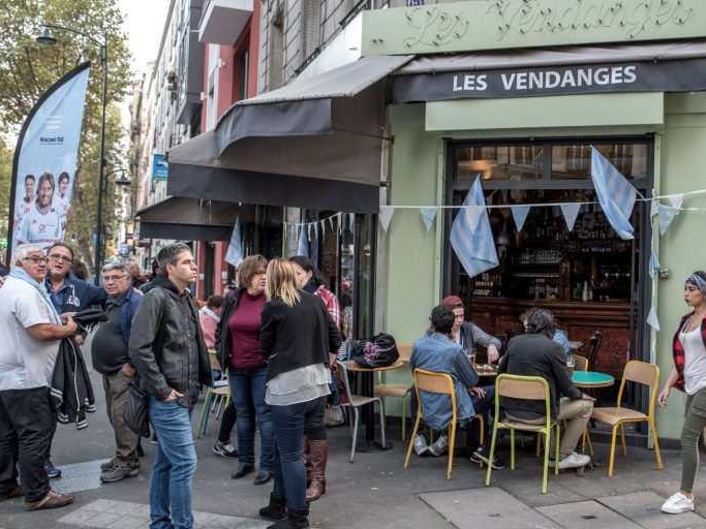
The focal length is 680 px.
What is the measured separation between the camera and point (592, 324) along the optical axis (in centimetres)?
923

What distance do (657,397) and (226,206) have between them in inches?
340

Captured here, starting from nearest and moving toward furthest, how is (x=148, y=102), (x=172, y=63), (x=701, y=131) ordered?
(x=701, y=131) → (x=172, y=63) → (x=148, y=102)

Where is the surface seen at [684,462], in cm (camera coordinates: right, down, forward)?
(246, 147, 502)

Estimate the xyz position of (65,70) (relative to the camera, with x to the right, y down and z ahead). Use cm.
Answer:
(-1180, -796, 2780)

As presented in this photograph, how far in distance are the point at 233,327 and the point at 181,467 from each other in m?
1.70

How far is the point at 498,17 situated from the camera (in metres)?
7.14

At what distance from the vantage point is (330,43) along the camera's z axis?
980 centimetres

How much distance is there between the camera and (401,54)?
754cm

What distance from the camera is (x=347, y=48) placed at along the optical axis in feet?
28.6

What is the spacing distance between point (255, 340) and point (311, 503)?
1377 mm

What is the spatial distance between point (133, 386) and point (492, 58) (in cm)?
501

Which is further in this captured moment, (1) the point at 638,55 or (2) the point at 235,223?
(2) the point at 235,223

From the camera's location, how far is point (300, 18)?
39.3 feet

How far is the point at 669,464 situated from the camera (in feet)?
20.5

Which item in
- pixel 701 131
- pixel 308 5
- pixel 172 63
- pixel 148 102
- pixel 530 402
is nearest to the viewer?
pixel 530 402

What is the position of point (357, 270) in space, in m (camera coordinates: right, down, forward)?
(0.05, 0.07, 8.69)

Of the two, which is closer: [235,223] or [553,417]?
[553,417]

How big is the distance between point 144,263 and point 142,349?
187 feet

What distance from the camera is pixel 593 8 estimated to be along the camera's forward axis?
22.5 ft

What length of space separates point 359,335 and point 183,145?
3163 millimetres

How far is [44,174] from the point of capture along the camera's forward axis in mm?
8062

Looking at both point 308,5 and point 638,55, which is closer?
point 638,55
